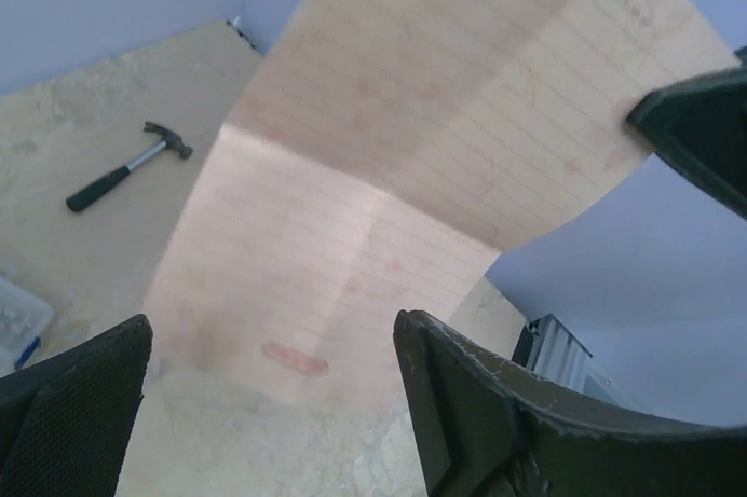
the hammer lateral side: Left.
depth at the hammer: 0.51 m.
